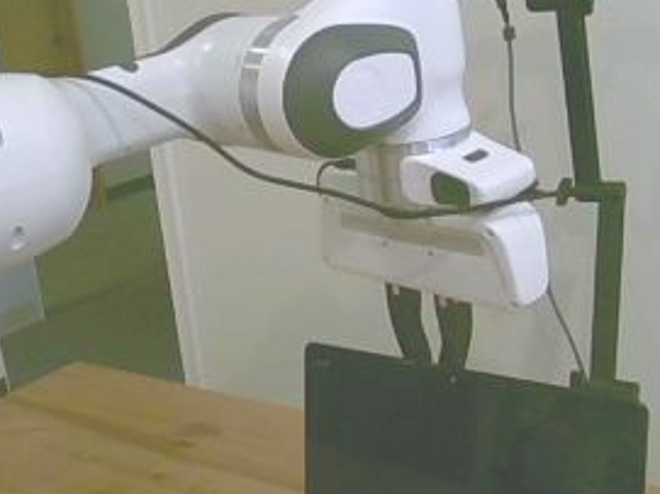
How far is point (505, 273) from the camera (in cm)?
66.5
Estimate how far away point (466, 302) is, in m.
0.72
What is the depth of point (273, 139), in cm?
63.1
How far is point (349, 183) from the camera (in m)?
0.76
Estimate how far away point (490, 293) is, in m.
0.68
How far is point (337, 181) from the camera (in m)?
0.77
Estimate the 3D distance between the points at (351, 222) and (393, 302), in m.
0.07
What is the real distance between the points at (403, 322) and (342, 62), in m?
0.26
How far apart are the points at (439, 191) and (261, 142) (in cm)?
12.8
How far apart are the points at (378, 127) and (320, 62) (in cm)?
5.9
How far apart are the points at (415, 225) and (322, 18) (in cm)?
18.7
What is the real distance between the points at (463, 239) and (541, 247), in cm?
5.3
